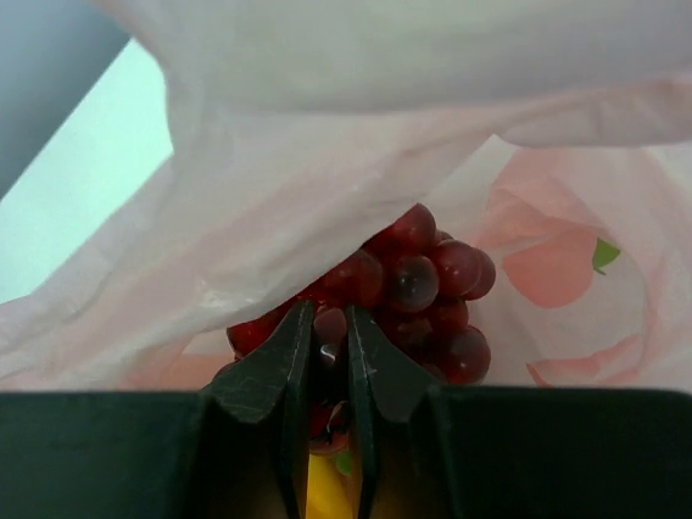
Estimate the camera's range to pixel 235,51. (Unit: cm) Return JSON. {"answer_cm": 24.4}
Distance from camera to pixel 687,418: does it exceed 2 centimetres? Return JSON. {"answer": true}
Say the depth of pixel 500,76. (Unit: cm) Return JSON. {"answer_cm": 19.4}
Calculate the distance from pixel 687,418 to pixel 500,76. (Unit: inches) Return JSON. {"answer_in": 7.3}
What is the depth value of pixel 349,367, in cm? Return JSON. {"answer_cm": 11.7}
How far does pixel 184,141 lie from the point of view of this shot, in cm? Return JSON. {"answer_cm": 25.2}
